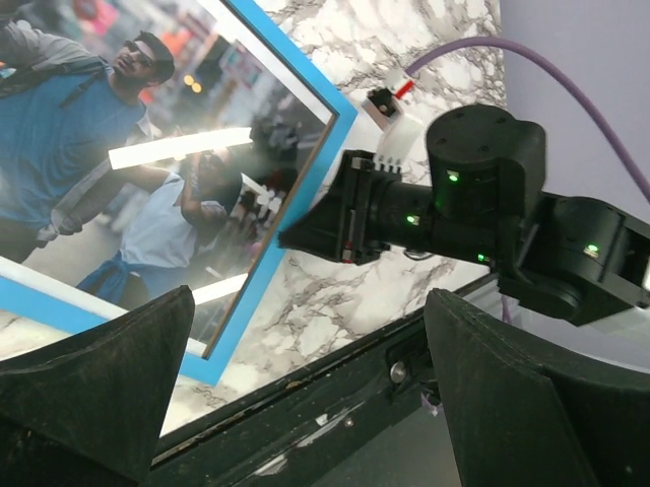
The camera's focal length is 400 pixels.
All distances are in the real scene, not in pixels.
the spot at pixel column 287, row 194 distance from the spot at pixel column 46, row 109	216 mm
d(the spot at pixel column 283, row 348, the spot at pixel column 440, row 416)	328 mm
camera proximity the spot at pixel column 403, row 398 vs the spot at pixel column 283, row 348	the spot at pixel column 283, row 348
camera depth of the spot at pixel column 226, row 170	378 mm
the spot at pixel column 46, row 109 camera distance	291 mm
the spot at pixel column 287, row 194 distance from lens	420 mm
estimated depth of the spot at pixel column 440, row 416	624 mm
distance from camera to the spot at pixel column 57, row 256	300 mm
